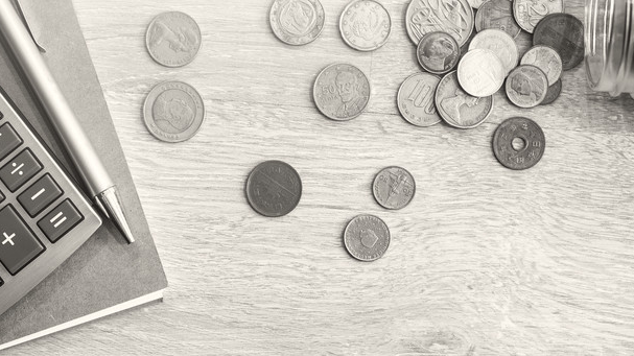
**Determine whether the pen clip is located at a distance greater than 93 centimetres from the camera. True or false?**
False

**From the camera, how far is the coin @ (440, 13)? In centimetres, please.**
Around 39.9 centimetres

**the depth at the gray calculator key @ (10, 240)? In centimetres, please.**
Around 37.4 centimetres

**What's the distance to the spot at (251, 195) from the camera position? In centimetres, please.**
Around 39.7 centimetres

